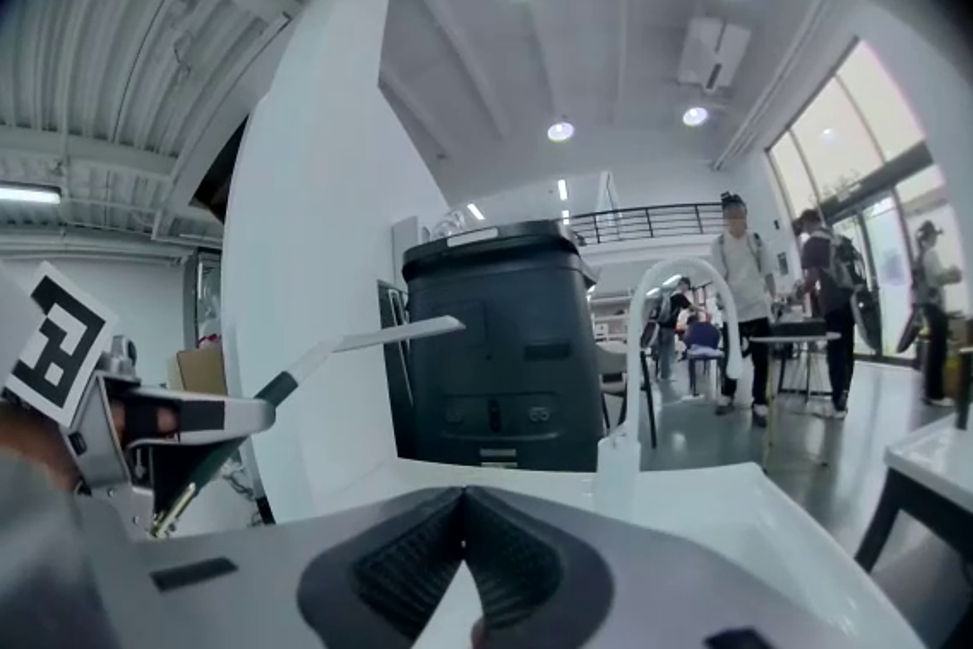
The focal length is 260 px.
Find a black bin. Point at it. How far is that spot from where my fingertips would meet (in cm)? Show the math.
Where the fingertips would meet: at (450, 478), depth ≈ 10.7 cm
Black bin: at (506, 394), depth ≈ 64.5 cm
Forward = object depth - fingertip depth = 64.5 - 10.7 = 53.8 cm
Right of the fingertips ≈ 10.6 cm
Down from the fingertips ≈ 4.4 cm
Distance = √(forward² + right² + down²) = √(53.8² + 10.6² + 4.4²) = 55.0 cm
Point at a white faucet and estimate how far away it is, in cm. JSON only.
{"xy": [620, 451], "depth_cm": 28.6}
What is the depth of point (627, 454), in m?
0.281
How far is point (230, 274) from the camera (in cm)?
42.4
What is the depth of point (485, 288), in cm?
65.0
